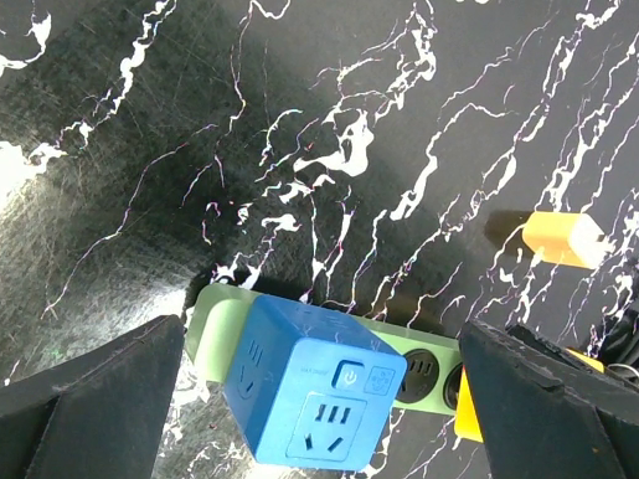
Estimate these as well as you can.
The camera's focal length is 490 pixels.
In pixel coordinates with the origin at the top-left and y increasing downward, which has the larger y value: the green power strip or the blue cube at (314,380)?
The blue cube
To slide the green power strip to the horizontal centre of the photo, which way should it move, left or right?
Right
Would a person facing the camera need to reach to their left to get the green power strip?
No
